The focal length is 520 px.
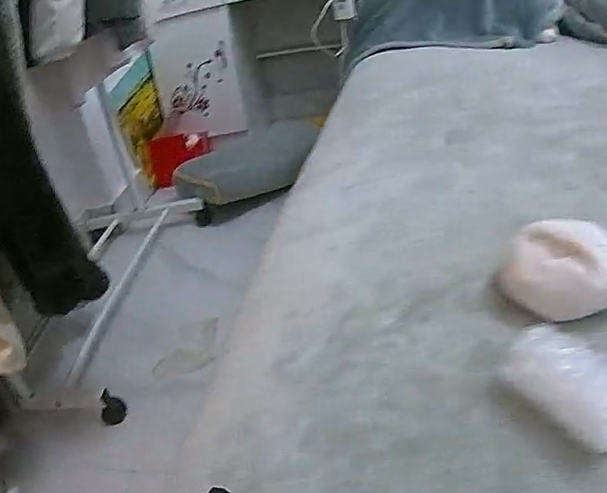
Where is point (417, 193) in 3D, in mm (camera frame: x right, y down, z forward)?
(85, -41, 388)

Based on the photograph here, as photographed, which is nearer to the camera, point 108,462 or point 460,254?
point 460,254

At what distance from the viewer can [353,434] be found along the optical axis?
21.2cm

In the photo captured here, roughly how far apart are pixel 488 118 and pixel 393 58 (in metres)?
0.351

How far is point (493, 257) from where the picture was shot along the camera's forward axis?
299 millimetres

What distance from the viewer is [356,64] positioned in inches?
36.70

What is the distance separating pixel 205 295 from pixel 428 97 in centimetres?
68.4

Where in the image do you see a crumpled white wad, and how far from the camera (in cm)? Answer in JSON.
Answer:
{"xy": [564, 269], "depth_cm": 22.7}

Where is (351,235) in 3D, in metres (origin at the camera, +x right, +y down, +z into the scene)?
(0.033, -0.008, 0.358)

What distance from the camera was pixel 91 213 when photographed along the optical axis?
1.446 m

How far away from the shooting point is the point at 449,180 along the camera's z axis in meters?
0.397

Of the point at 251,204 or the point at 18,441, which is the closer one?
the point at 18,441

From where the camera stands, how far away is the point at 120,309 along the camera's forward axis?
1.139 m

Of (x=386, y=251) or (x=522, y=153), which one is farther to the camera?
(x=522, y=153)

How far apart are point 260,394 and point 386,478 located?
87mm

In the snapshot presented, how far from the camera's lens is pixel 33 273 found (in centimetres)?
62.1

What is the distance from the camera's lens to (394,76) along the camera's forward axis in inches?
27.58

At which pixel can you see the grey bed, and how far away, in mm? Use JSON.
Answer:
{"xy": [431, 180], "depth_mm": 403}

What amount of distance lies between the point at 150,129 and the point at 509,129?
138.7cm
